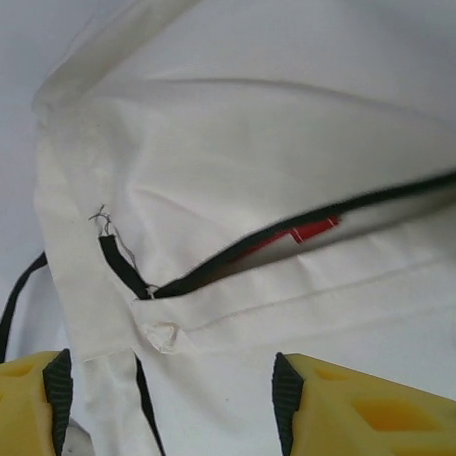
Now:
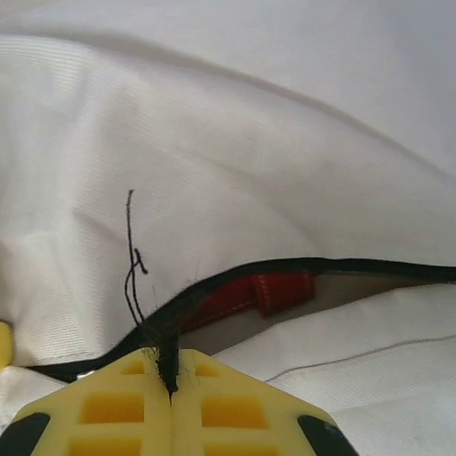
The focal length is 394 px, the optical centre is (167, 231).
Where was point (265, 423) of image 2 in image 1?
on the gripper
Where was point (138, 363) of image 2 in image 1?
on the gripper
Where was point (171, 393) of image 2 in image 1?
on the gripper
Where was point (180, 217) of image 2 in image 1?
[238, 173]
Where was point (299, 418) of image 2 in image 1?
on the gripper
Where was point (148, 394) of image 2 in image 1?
on the gripper
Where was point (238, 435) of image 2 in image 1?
on the gripper
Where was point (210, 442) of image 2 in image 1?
on the gripper
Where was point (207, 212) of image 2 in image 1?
[259, 165]
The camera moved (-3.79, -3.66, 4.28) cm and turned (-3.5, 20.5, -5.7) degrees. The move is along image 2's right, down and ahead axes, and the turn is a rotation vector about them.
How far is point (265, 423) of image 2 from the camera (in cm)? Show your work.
Same point in image 1: it moves with the camera, so can't triangulate
Estimated depth ≈ 6.4 cm
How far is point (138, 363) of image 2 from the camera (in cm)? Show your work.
Same point in image 1: it moves with the camera, so can't triangulate
Estimated depth ≈ 8.3 cm
